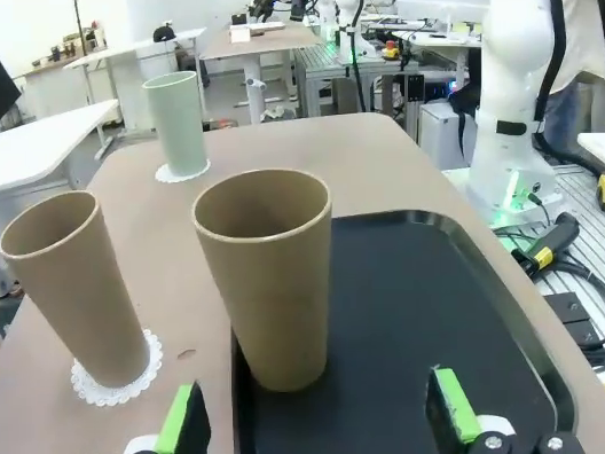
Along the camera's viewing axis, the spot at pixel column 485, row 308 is 363 millimetres out.
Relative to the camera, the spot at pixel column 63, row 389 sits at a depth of 325 millimetres.
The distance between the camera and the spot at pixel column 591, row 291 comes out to 550 millimetres.
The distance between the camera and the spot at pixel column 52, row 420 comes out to 296 millimetres.
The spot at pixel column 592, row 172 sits 801 millimetres from the camera.
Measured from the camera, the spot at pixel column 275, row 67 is 4467 millimetres away.
